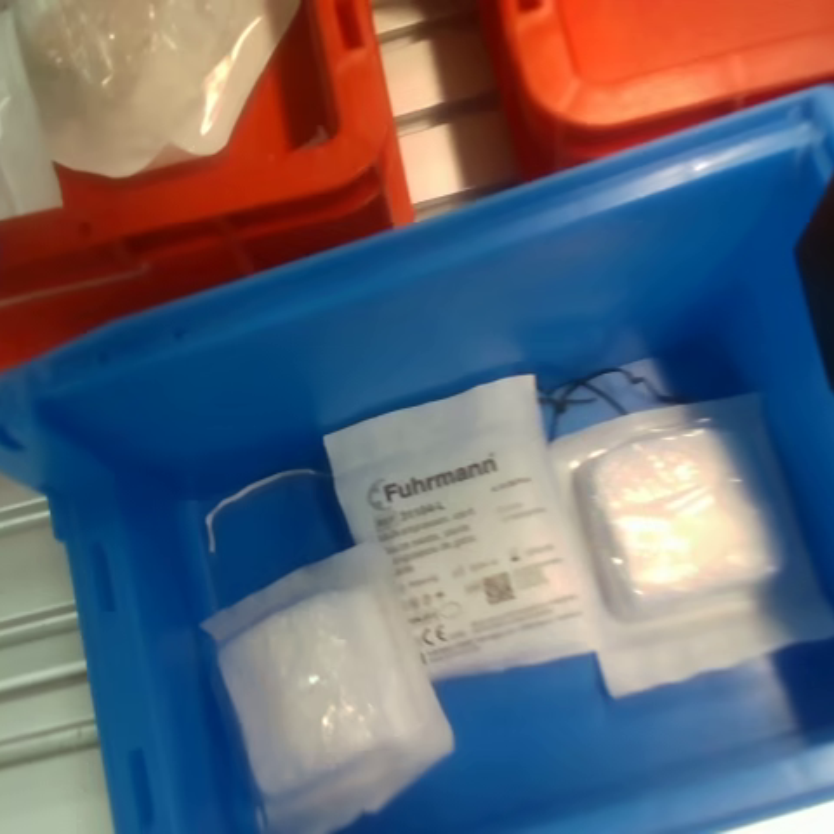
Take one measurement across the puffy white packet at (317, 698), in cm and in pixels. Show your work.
Actual span ~ 5.8 cm
Opposite edges: (242, 728), (418, 660)
Span in pixels = sqrt((418 - 242)**2 + (728 - 660)**2) = 189 px
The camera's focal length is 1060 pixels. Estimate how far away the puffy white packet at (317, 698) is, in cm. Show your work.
Distance = focal length * actual span / span in pixels = 1060 * 5.8 / 189 = 32.5 cm
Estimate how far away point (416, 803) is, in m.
0.34
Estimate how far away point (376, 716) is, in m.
0.30
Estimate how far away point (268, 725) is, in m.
0.31
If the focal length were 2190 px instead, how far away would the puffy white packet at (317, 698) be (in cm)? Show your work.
Distance = focal length * actual span / span in pixels = 2190 * 5.8 / 189 = 67.2 cm
